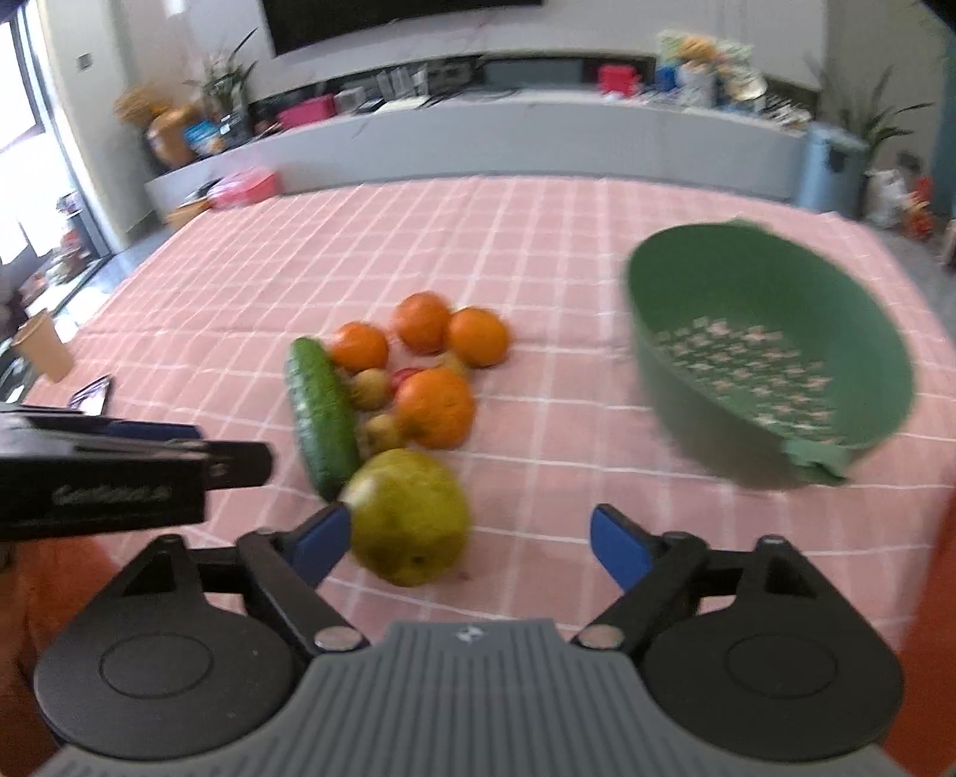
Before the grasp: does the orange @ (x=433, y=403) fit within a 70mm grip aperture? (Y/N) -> Y
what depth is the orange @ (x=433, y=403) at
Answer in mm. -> Approximately 250mm
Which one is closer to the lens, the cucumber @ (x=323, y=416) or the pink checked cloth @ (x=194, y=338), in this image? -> The cucumber
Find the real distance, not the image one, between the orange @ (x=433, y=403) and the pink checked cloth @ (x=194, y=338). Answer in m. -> Approximately 0.315m
